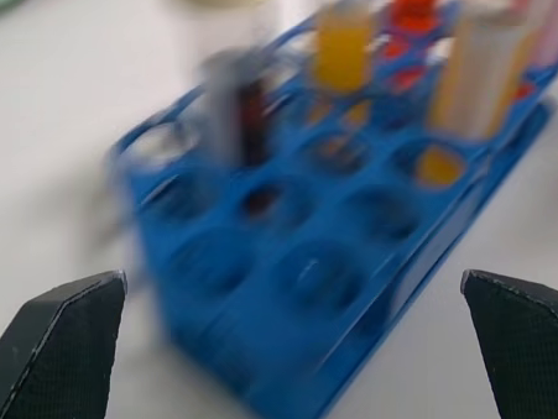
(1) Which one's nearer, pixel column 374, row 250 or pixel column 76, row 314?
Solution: Pixel column 76, row 314
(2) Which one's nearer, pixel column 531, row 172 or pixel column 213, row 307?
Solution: Pixel column 213, row 307
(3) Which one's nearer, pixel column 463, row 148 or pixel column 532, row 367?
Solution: Pixel column 532, row 367
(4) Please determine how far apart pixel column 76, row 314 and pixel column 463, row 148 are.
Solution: About 16.2 centimeters
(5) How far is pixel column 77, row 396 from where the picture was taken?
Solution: About 7.2 centimeters
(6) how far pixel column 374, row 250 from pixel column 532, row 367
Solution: About 8.0 centimeters
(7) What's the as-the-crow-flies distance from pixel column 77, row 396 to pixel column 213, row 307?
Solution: About 7.4 centimeters
